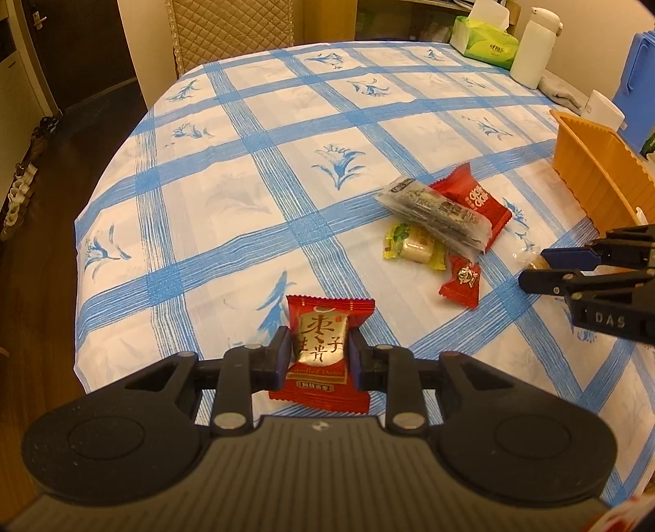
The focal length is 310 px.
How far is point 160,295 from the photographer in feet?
0.627

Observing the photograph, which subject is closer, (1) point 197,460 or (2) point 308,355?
(1) point 197,460

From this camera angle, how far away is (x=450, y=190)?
21.9 cm

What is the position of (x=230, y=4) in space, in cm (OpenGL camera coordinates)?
(-29.3, 83.9, -71.2)

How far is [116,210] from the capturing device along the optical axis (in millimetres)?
232

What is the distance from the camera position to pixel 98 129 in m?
1.594

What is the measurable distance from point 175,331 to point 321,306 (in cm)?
10.0

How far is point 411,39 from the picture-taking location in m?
1.162

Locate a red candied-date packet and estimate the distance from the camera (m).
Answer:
(323, 348), 0.138 m

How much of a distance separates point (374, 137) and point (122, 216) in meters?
0.252

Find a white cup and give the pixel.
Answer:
(605, 109)

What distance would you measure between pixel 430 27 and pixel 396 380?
60.03 inches

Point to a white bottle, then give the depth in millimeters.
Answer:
(532, 49), 380 millimeters

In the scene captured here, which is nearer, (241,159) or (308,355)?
(308,355)

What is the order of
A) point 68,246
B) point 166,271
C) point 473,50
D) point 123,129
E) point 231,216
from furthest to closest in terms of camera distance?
point 123,129 → point 68,246 → point 473,50 → point 231,216 → point 166,271

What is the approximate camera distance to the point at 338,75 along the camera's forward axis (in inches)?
14.64

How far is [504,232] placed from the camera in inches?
9.01

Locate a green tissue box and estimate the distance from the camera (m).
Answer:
[484, 39], 0.440 m

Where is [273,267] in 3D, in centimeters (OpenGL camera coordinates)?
(-3.1, -0.5, -20.5)

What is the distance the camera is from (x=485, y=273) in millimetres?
207

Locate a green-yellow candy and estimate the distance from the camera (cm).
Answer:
(414,245), 20.4 cm

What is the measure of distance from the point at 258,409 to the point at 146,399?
4.04 inches
